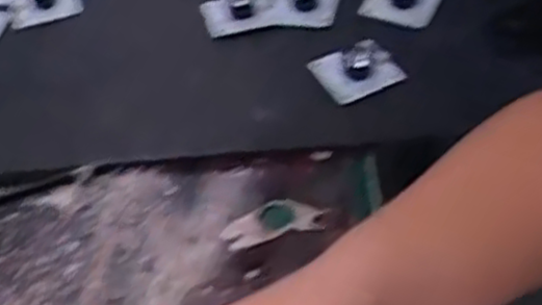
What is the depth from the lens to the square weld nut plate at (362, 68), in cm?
50.5
